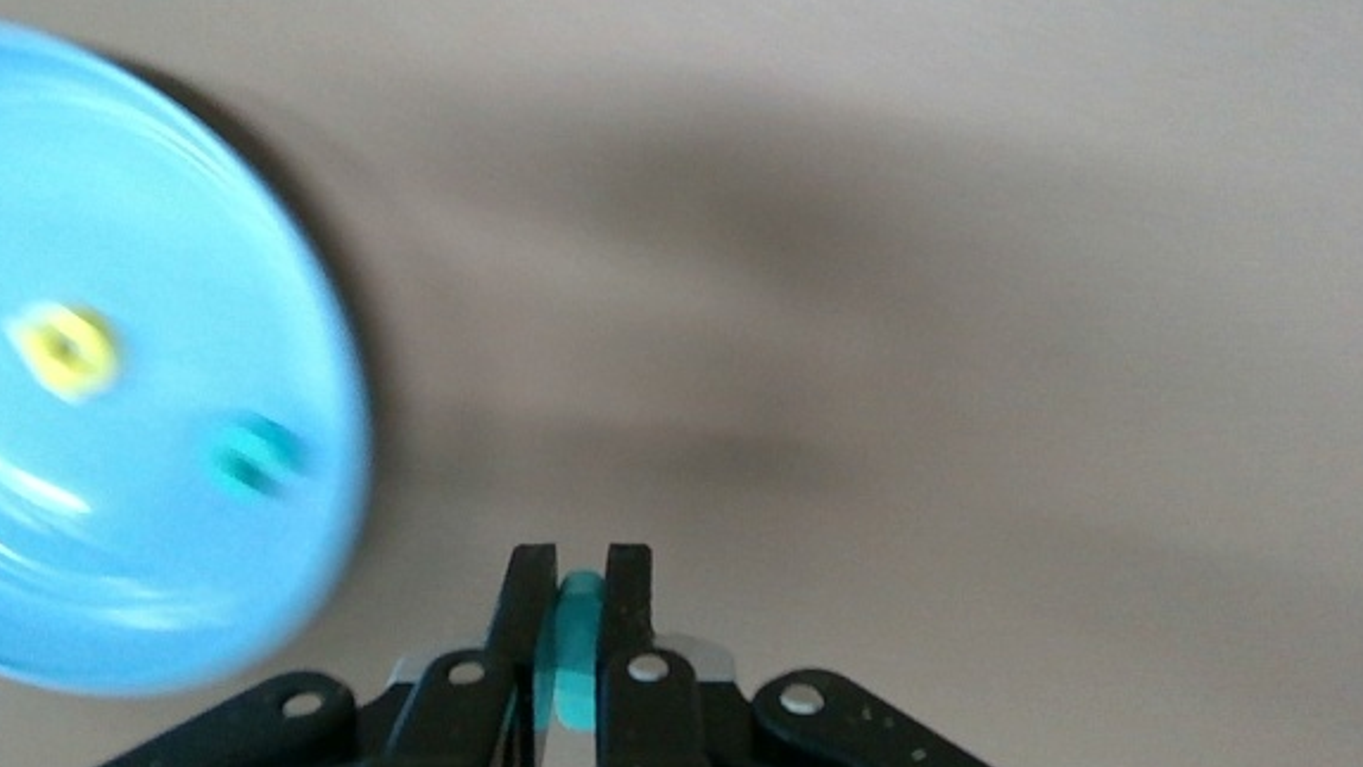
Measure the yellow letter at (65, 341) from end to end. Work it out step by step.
Physical span ≈ 3.0 cm
Edge pixels: (45, 304), (95, 393)
Apparent span = √((95 − 45)² + (393 − 304)²) = 102 px
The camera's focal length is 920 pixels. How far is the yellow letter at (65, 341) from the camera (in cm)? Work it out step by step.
Depth = focal length × physical span / apparent span = 920 × 3.0 / 102 = 27.1 cm
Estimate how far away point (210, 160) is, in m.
0.243
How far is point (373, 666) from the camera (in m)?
0.292
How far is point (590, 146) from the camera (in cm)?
23.9
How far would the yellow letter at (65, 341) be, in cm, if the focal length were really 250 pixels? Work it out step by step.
Depth = focal length × physical span / apparent span = 250 × 3.0 / 102 = 7.4 cm
